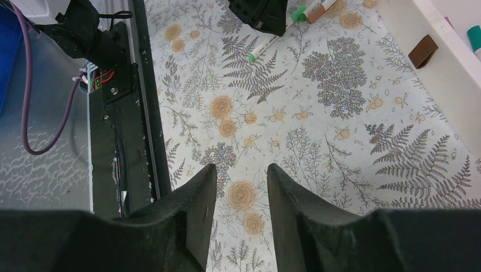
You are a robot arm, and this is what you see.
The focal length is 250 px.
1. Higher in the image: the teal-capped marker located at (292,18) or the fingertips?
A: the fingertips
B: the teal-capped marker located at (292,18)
B
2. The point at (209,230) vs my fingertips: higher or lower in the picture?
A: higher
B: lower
B
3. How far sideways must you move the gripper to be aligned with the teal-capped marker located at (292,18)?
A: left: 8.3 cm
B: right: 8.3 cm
B
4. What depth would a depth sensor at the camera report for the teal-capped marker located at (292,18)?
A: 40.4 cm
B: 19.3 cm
A
